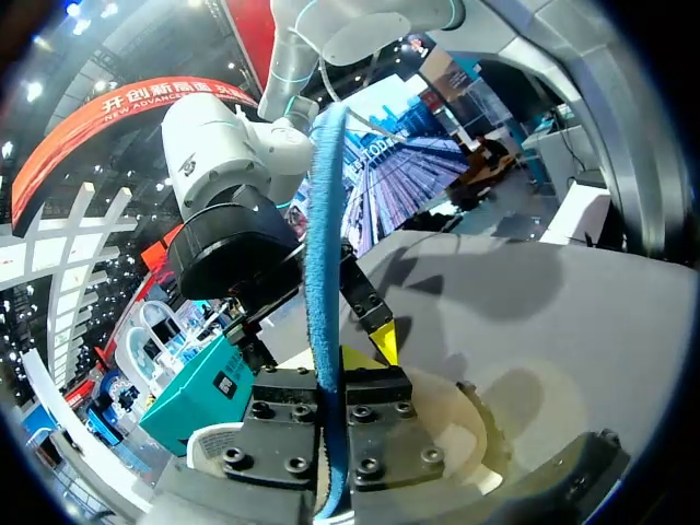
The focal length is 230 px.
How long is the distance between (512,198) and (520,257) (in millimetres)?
2417

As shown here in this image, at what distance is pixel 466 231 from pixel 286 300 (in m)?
2.43

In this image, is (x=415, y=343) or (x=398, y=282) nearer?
(x=415, y=343)

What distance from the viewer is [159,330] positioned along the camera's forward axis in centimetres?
402.4

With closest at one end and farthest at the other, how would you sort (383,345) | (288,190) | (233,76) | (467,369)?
(383,345), (467,369), (288,190), (233,76)

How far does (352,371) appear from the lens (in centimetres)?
8.6

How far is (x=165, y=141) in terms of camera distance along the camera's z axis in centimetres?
17.9

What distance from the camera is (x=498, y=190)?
2.36 meters

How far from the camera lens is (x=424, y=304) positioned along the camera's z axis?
348 mm

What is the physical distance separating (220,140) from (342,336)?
0.40 m

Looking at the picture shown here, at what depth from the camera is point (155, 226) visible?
17.438 ft

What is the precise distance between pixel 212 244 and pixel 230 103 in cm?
522.4

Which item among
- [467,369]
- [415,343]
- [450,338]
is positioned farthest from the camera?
[415,343]

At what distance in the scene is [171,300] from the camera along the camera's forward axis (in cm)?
543.0

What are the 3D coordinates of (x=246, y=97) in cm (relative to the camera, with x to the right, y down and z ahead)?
(-210.0, -361.3, 385.7)

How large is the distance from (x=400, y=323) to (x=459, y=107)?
4.93 meters

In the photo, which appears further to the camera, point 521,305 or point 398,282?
point 398,282

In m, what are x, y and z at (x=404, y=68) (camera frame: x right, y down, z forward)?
(1.537, -4.764, 4.074)

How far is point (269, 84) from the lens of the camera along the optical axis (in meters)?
0.40

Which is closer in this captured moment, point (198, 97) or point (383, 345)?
point (383, 345)

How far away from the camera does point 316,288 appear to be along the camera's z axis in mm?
72

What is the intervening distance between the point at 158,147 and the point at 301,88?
18.477 ft

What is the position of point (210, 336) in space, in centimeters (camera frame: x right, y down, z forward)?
(-308.9, 176.1, 463.0)
